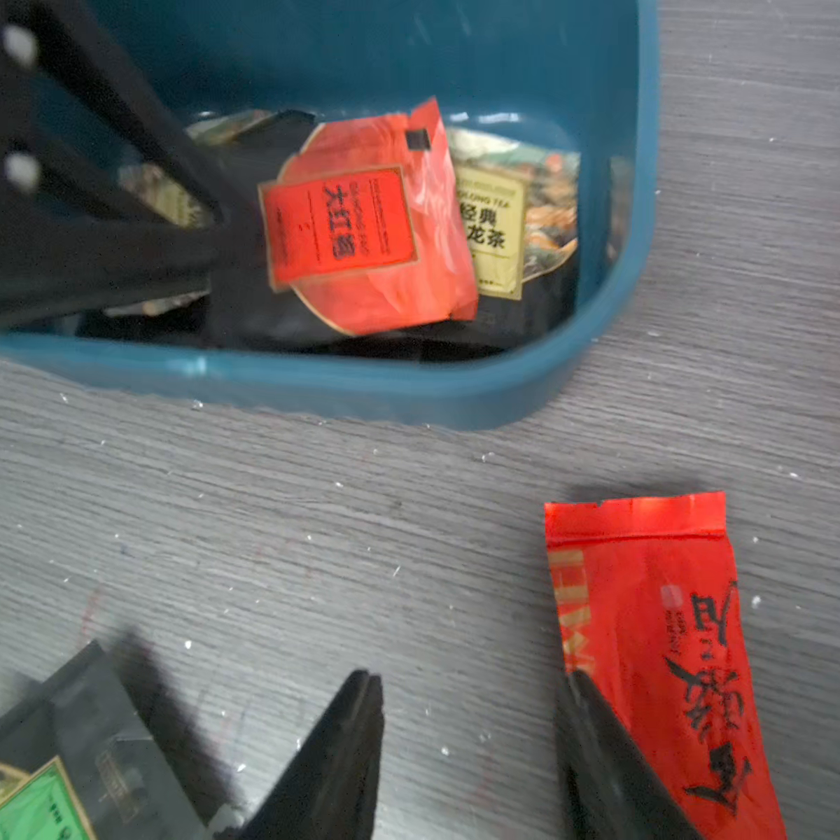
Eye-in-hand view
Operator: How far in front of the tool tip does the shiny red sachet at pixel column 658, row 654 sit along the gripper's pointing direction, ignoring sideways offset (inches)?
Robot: 1.0 in
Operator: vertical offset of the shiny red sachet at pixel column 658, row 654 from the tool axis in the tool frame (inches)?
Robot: 0.9 in down
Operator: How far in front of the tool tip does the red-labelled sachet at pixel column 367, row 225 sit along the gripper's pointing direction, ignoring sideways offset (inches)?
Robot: 3.6 in
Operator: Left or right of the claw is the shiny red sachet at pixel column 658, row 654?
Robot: Right
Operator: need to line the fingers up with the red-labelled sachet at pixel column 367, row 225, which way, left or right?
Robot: Left
